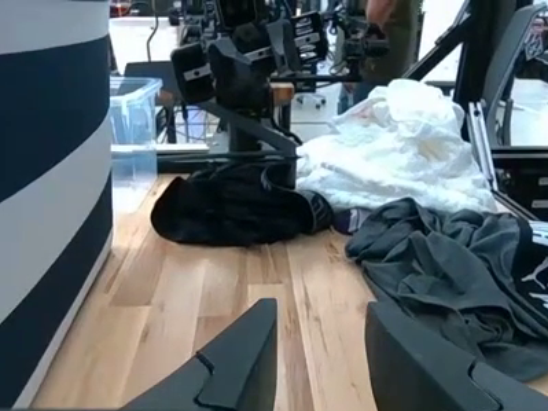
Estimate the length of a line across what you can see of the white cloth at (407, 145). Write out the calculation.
Physical size ~ 23.6 cm
Edges: (301, 145), (470, 145)
Apparent size = 470 - 301 = 169 px
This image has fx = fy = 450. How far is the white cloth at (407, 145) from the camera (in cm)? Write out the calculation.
Distance from the camera = focal length * physical size / apparent size = 450 * 23.6 / 169 = 62.8 cm
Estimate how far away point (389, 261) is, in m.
0.45
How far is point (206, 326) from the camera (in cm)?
38.2
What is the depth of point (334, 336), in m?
0.38
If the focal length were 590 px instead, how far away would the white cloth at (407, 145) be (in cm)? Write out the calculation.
Distance from the camera = focal length * physical size / apparent size = 590 * 23.6 / 169 = 82.4 cm
